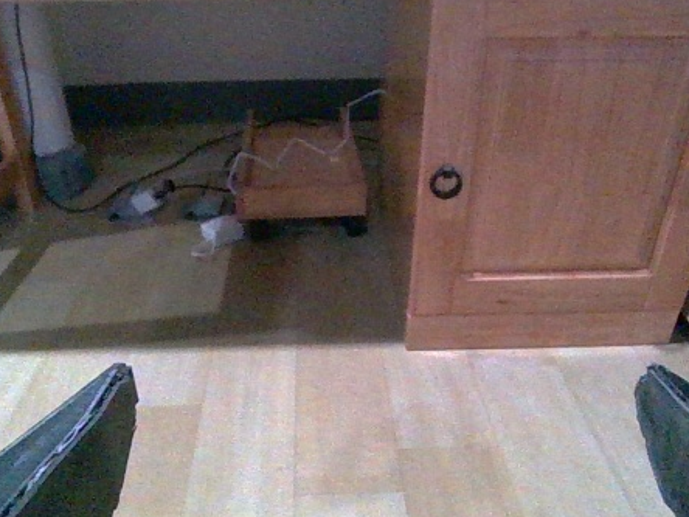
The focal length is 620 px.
> From where this photo was taken, how far away is the cabinet door at pixel (579, 135)?
about 76.9 cm
> Given the surface at (56, 97) and the surface at (5, 486), return the one closer to the camera.
the surface at (5, 486)
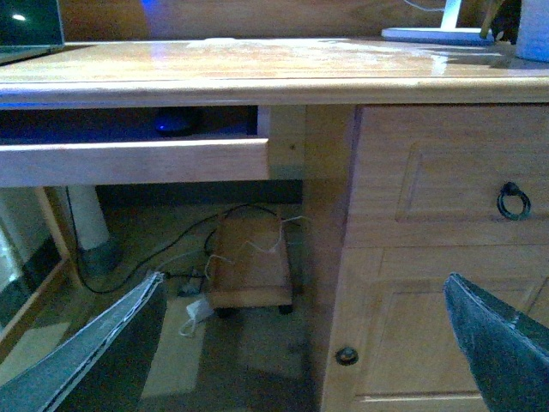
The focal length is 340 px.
> From where this photo was taken, how far away is the mouse at pixel (176, 123)?
about 36.2 cm
> Given the surface at (267, 328) and the surface at (310, 91), return the one closer to the camera.
the surface at (310, 91)
